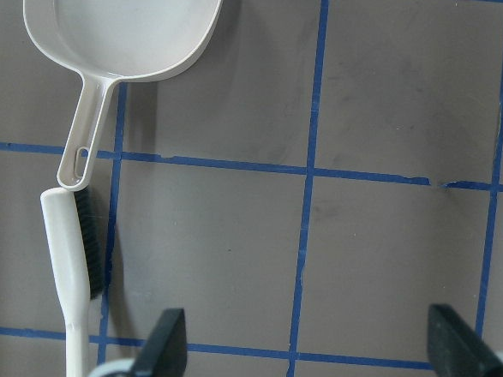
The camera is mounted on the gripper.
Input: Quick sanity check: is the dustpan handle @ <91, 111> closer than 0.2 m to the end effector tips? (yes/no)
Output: no
